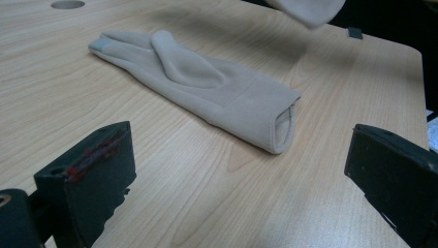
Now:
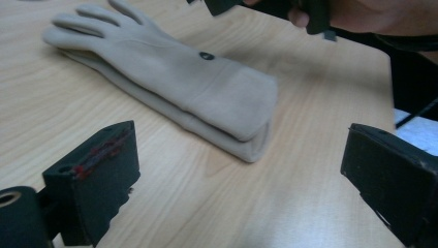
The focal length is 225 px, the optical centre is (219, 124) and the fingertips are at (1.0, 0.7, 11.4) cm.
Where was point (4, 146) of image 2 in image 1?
[45, 139]
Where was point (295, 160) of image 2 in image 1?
[319, 158]
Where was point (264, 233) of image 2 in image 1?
[286, 228]
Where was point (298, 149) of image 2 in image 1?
[321, 147]
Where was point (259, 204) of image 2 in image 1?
[282, 200]
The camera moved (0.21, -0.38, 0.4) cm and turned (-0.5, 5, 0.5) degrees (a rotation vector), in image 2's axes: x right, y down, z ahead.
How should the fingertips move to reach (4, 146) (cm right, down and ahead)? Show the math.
Match in image 1: (45, 139)
Lens distortion: small
Without the rotation = (45, 139) rotated by (0.5, -5, -0.5) degrees = (12, 140)
Parallax in x = 12 - 4 = 8 px, too small to triangulate
Depth by eye ≈ 14.9 cm
Right of the camera = (x - centre x) × depth / focal length = (4 - 219) × 14.9 / 225 = -14.2 cm
Down from the camera = (y - centre y) × depth / focal length = (146 - 124) × 14.9 / 225 = 1.5 cm
Offset = (right, down, depth) - fingertips = (-14.2, 1.5, 14.9) - (1.0, 0.7, 11.4) = (-15.2, 0.8, 3.5) cm
Between the fingers? no
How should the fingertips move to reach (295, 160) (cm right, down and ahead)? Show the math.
Match in image 1: (319, 158)
Lens distortion: small
Without the rotation = (319, 158) rotated by (0.5, -5, -0.5) degrees = (296, 154)
Parallax in y = 154 - 160 = -6 px, too small to triangulate
Depth by eye ≈ 17.4 cm
Right of the camera = (x - centre x) × depth / focal length = (295 - 219) × 17.4 / 225 = 5.9 cm
Down from the camera = (y - centre y) × depth / focal length = (160 - 124) × 17.4 / 225 = 2.8 cm
Offset = (right, down, depth) - fingertips = (5.9, 2.8, 17.4) - (1.0, 0.7, 11.4) = (4.9, 2.1, 6.0) cm
Between the fingers? no
